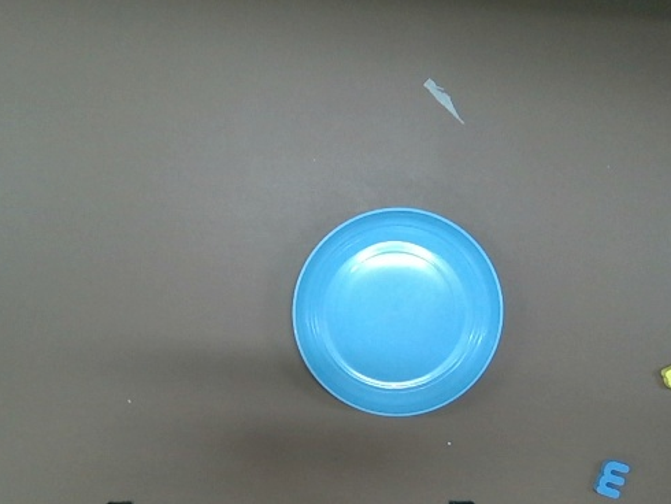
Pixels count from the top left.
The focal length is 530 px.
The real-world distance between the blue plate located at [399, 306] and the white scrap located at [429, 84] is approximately 21.4 centimetres.
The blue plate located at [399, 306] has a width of 19.7 centimetres.
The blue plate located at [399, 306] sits 51.8 centimetres from the camera.
